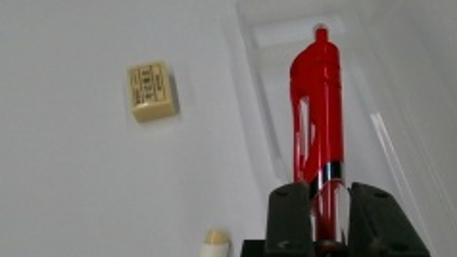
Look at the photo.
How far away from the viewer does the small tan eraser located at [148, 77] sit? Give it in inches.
9.4 inches
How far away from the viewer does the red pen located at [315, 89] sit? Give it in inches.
4.1 inches
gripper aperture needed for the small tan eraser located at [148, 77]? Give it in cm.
2.2 centimeters
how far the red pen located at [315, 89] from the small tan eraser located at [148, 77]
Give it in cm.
16.5 centimeters
